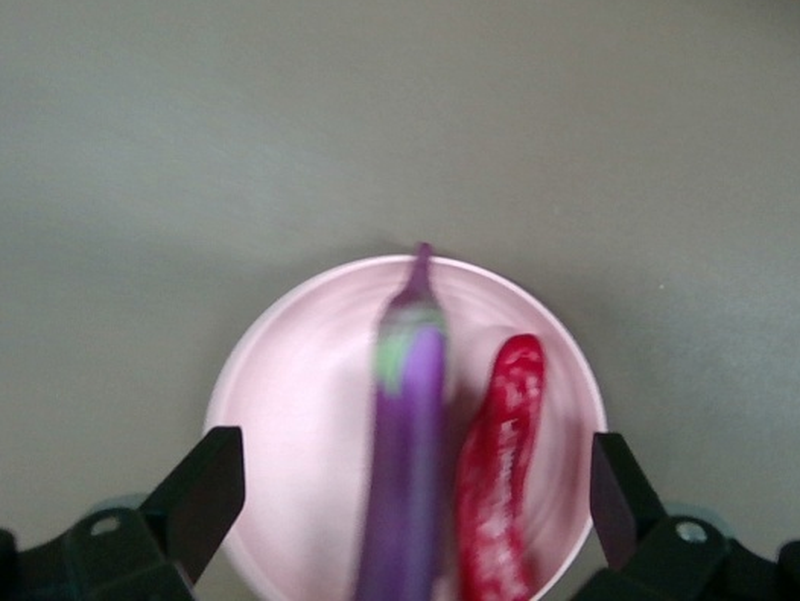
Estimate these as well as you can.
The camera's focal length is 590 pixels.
> tcp to the long purple eggplant @ (408, 455) along the approach axis, how far
Answer in a sentence.
The forward distance from the fingertips along the approach axis to the long purple eggplant @ (408, 455) is 9.8 centimetres.
> Tell me the gap between the fingertips and the red chili pepper @ (498, 464). Answer in a sentence.
The red chili pepper @ (498, 464) sits 12.4 centimetres from the gripper's fingertips.
> How far is it, along the gripper's heading, from the fingertips to the pale pink plate @ (292, 387)? Answer in a sentence.
The fingertips would draw level with the pale pink plate @ (292, 387) after a forward move of 14.3 centimetres.
> Would the gripper have to move left or right to meet the long purple eggplant @ (408, 455)? Answer in a sentence.
The long purple eggplant @ (408, 455) lies to the gripper's left.
> Does the pale pink plate @ (292, 387) sit on the left-hand side of the gripper in this picture? True or false?
true
